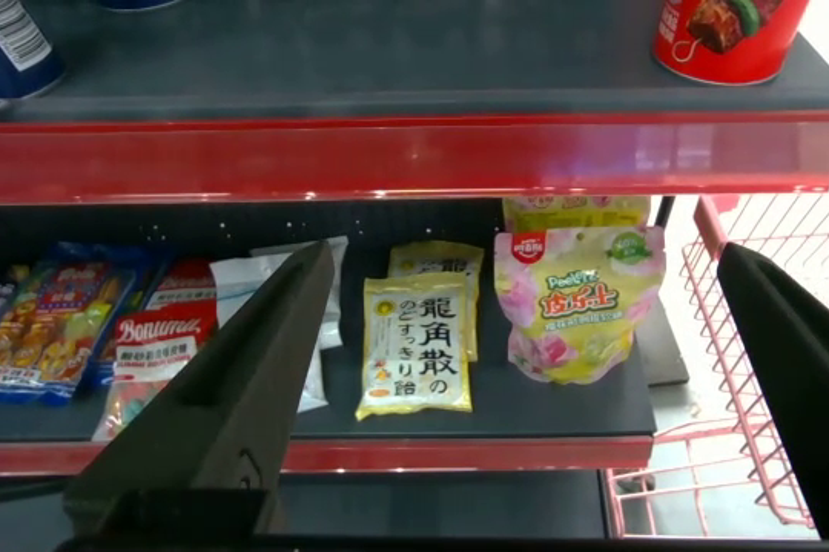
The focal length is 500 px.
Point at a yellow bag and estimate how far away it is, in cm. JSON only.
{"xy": [416, 370], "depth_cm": 61.5}
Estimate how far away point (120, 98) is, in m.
0.248
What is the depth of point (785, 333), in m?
0.097
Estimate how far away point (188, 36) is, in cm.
29.6
